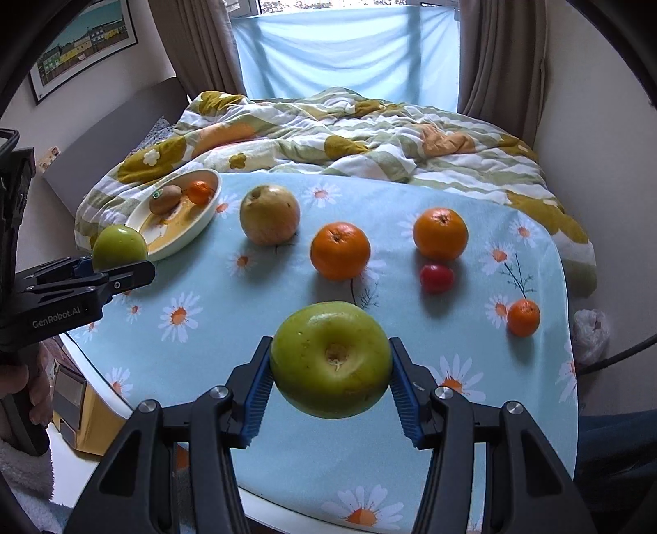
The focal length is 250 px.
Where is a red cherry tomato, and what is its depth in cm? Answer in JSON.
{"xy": [436, 278], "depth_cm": 21.8}
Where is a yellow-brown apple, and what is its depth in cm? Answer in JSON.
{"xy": [270, 220], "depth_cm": 25.3}
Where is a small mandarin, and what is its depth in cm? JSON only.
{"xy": [524, 317], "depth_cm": 17.8}
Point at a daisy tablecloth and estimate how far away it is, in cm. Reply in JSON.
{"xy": [197, 263], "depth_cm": 29.0}
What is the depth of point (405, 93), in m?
1.10
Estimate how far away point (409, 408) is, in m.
0.07
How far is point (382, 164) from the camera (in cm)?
56.7
